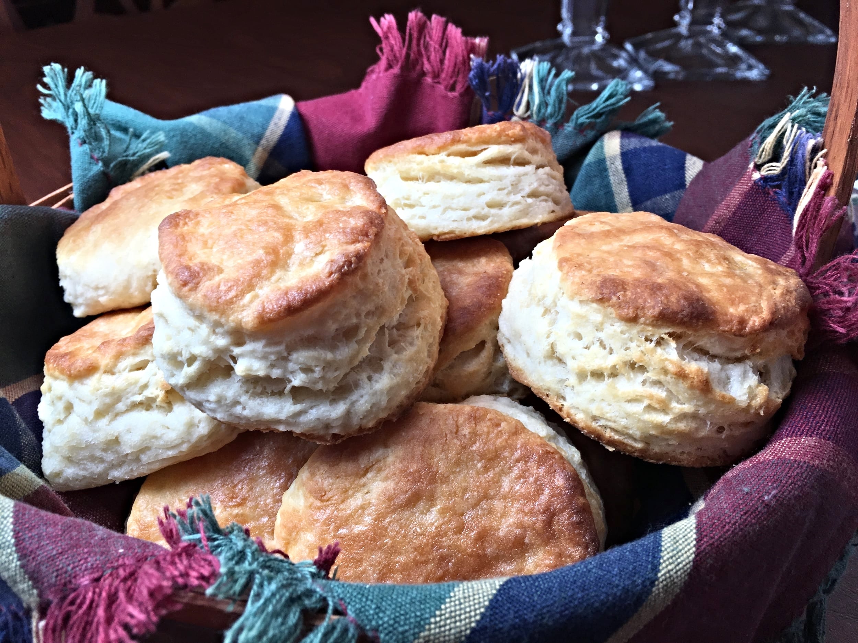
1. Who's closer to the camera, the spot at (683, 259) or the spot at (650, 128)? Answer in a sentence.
In the depth comparison of the spot at (683, 259) and the spot at (650, 128), the closer one is the spot at (683, 259).
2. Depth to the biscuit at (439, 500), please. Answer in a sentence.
The distance from the camera to the biscuit at (439, 500) is 0.197 meters.
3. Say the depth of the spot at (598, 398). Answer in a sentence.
The z-distance from the camera to the spot at (598, 398) is 0.197 meters.
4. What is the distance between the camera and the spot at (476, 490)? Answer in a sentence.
The spot at (476, 490) sits 0.199 meters from the camera.
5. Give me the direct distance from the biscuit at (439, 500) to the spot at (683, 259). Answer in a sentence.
The biscuit at (439, 500) and the spot at (683, 259) sit about 0.072 meters from each other.
